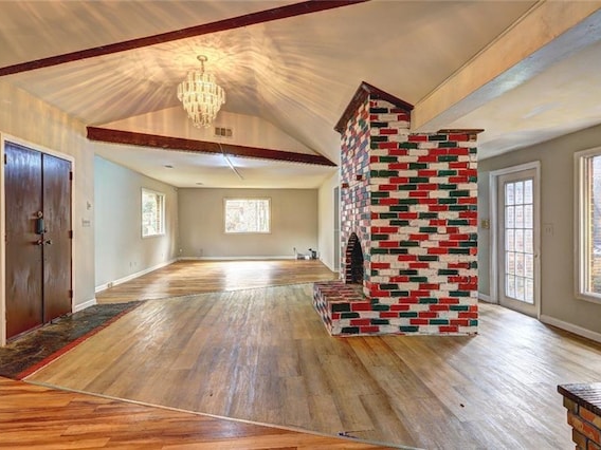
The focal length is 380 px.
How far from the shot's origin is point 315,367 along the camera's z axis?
9.77 feet

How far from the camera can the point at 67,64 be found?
11.6 feet

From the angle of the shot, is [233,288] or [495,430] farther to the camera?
[233,288]

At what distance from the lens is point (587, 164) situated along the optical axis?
3.86 m

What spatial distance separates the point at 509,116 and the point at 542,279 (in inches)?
85.9

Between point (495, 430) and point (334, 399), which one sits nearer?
point (495, 430)

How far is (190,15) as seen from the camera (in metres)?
2.37

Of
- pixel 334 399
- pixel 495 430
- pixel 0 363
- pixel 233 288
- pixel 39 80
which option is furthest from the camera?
pixel 233 288

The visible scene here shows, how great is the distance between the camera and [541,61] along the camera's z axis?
81.1 inches

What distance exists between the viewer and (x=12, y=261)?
3.77 meters

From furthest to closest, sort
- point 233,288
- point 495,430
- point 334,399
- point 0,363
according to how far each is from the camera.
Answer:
point 233,288
point 0,363
point 334,399
point 495,430

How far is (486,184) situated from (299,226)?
7.08 metres

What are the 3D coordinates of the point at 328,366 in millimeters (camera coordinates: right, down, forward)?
(226, 1129, 2989)

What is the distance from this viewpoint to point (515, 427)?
2.04 m

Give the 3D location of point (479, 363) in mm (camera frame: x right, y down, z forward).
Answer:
(1459, 1131, 2996)

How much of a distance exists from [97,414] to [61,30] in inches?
97.2

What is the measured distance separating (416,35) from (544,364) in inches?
109

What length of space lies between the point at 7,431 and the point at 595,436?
280 centimetres

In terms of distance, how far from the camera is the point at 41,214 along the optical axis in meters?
4.23

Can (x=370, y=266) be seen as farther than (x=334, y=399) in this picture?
Yes

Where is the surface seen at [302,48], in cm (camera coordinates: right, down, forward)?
(2, -150, 319)

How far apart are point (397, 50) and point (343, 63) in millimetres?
586

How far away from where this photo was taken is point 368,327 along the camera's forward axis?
12.3ft
